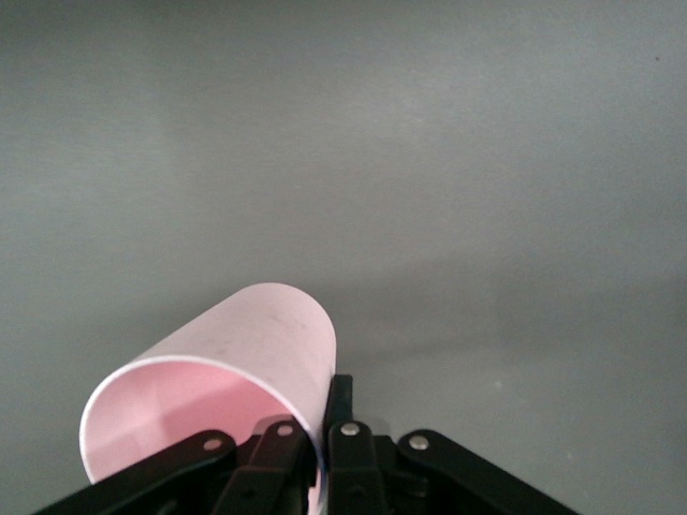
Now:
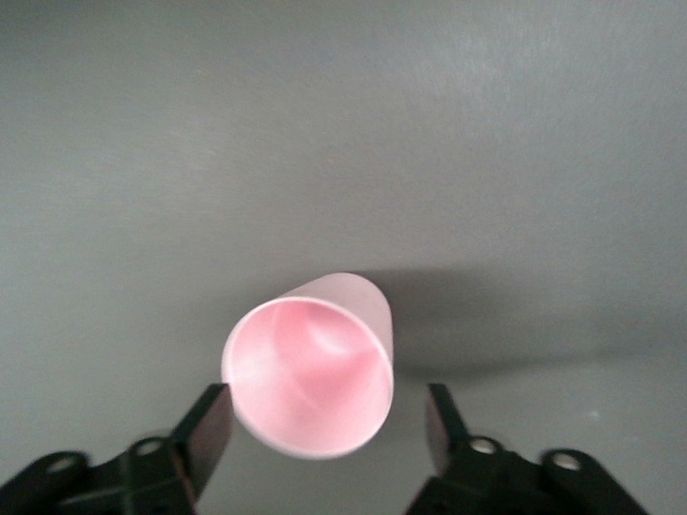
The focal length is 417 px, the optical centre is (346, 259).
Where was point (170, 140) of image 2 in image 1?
[152, 162]
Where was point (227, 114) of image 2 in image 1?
[207, 143]
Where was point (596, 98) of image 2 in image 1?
[498, 151]
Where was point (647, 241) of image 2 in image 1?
[532, 255]
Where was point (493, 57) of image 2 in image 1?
[426, 115]
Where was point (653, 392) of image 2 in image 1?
[536, 364]
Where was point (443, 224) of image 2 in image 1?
[388, 241]
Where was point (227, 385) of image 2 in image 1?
moved
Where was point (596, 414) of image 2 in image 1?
[499, 384]
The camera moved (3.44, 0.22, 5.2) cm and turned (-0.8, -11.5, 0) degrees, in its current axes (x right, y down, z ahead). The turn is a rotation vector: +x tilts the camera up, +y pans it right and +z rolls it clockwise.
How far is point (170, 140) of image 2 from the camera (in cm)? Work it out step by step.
In image 1: (152, 162)
Lens distortion: small
Corrected for the turn = (152, 162) rotated by (0.8, 11.5, 0) degrees = (246, 163)
Disparity in x = 246 - 170 = 76 px
Pixels from centre = 246 - 346 = -100 px
Depth = (focal length · move right - pixels from centre · move ahead) / disparity = (417 · 3.44 - (-100) · 5.2) / 76 = (1434.48 - (-520)) / 76 = 1954.48 / 76 = 25.7 cm
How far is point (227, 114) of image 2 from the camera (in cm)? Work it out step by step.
In image 1: (207, 143)
Lens distortion: small
Corrected for the turn = (207, 143) rotated by (0.8, 11.5, 0) degrees = (295, 142)
Disparity in x = 295 - 227 = 68 px
Pixels from centre = 295 - 346 = -51 px
Depth = (focal length · move right - pixels from centre · move ahead) / disparity = (417 · 3.44 - (-51) · 5.2) / 68 = (1434.48 - (-265.2)) / 68 = 1699.68 / 68 = 25.0 cm
